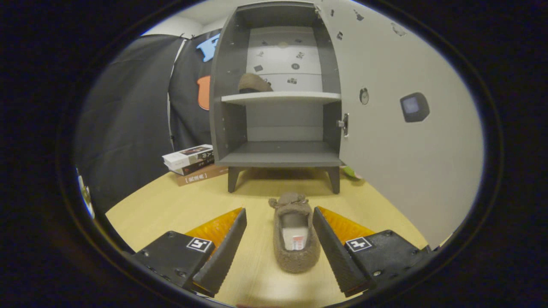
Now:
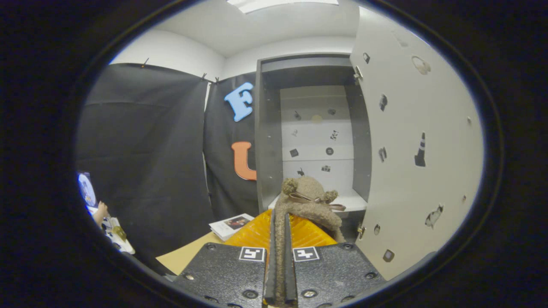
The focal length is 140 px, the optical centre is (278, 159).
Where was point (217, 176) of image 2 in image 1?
[180, 114]
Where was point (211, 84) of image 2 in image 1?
[186, 41]
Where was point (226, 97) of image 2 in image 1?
[198, 46]
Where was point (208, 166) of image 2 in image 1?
[172, 105]
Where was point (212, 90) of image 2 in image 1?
[187, 44]
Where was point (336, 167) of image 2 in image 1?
[303, 80]
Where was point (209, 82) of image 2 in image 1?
[185, 39]
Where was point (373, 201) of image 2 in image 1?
[346, 79]
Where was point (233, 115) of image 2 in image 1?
[203, 57]
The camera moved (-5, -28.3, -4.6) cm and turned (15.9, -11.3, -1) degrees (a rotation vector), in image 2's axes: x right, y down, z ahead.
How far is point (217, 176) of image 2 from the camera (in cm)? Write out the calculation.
In image 1: (180, 114)
Lens distortion: too large to triangulate
Estimated depth ≈ 100.1 cm
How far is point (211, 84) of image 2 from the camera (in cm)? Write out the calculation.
In image 1: (186, 41)
Lens distortion: too large to triangulate
Estimated depth ≈ 106.3 cm
